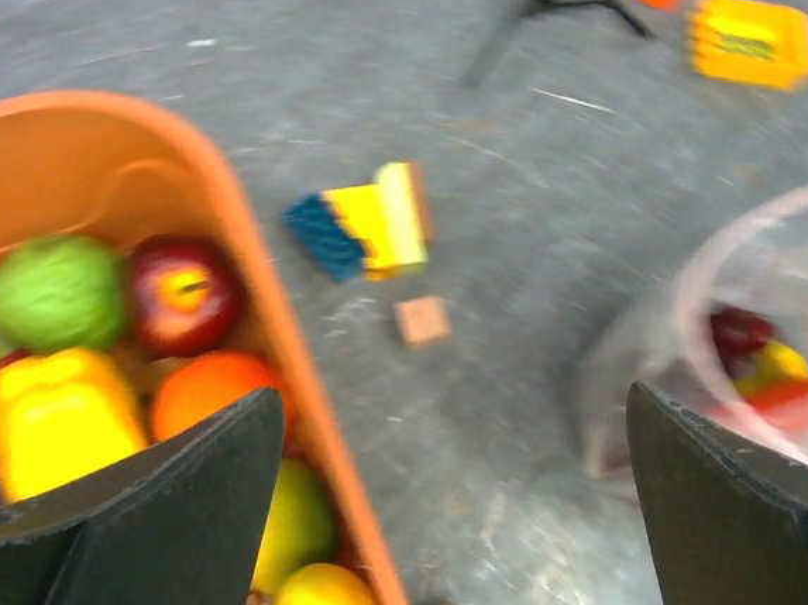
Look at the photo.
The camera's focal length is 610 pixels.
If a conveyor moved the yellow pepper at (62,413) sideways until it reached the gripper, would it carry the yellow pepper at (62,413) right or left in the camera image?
right
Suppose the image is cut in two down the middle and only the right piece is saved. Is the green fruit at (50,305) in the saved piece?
no
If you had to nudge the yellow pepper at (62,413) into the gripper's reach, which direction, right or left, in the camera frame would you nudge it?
right
